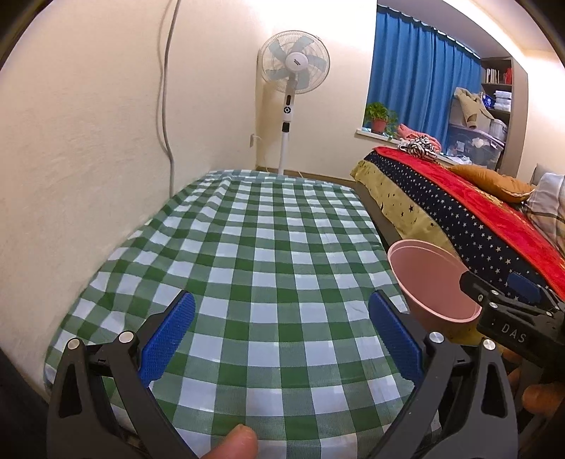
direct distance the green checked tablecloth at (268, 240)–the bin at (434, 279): 17.0 inches
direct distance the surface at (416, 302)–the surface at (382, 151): 37.9 inches
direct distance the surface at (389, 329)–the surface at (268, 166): 67.5 inches
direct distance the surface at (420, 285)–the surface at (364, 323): 13.8 inches
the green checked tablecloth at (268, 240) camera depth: 15.2 inches
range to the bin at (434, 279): 17.6 inches
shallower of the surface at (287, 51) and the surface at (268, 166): The surface at (287, 51)
